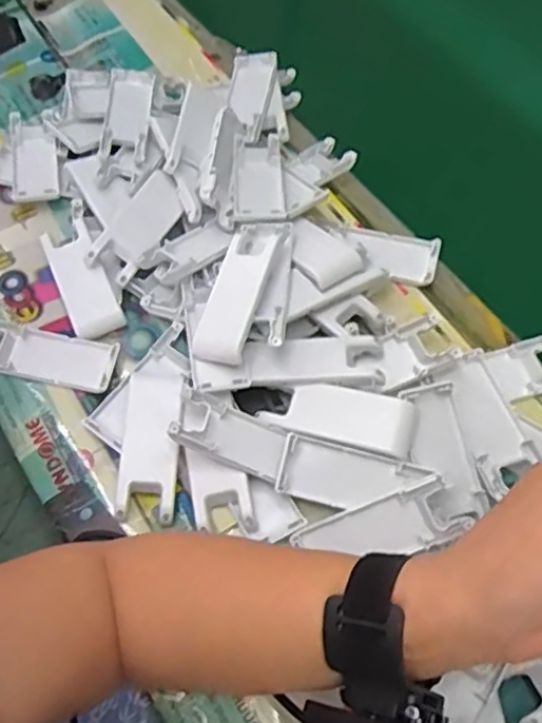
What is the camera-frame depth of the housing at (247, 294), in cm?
46.9
